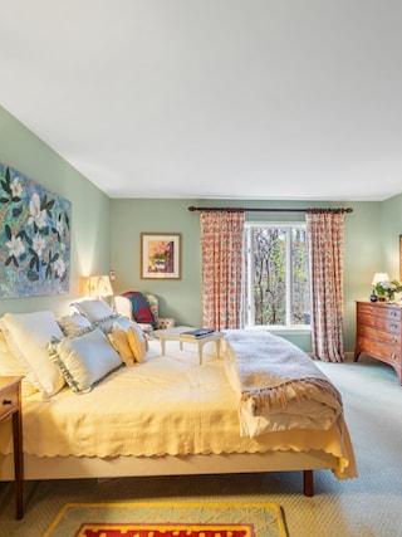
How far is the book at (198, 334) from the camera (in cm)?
302.6
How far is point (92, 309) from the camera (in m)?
3.201
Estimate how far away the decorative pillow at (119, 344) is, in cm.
266.0
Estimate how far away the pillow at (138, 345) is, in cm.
269.9
